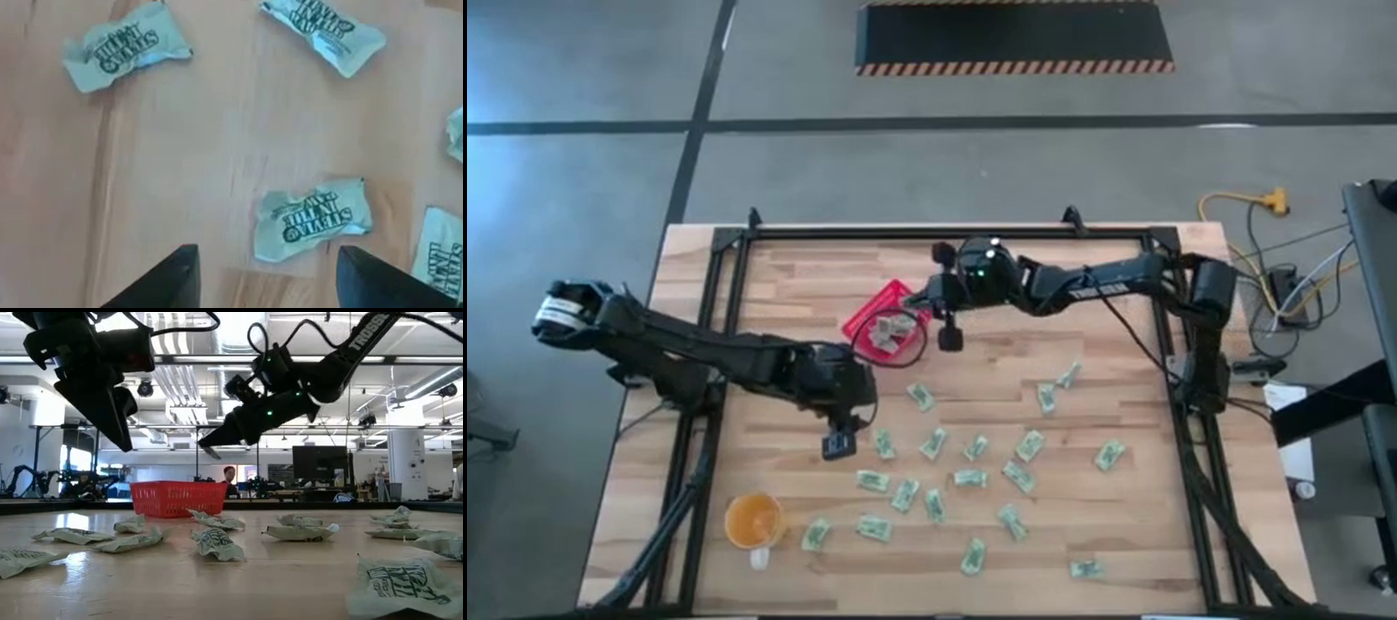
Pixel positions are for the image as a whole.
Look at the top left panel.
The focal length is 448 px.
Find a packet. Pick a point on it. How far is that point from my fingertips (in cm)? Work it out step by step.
Where the fingertips would meet: pixel (271, 265), depth ≈ 11.0 cm
Packet: pixel (313, 218), depth ≈ 19.6 cm
Ahead = object depth - fingertip depth = 19.6 - 11.0 = 8.6 cm
Right of the fingertips ≈ 2.7 cm
Down from the fingertips ≈ -0.5 cm
Total distance = √(ahead² + right² + down²) = √(8.6² + 2.7² + (-0.5)²) = 9.0 cm
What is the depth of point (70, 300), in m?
0.19
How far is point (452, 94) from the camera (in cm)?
21.5
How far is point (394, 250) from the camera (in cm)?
20.2
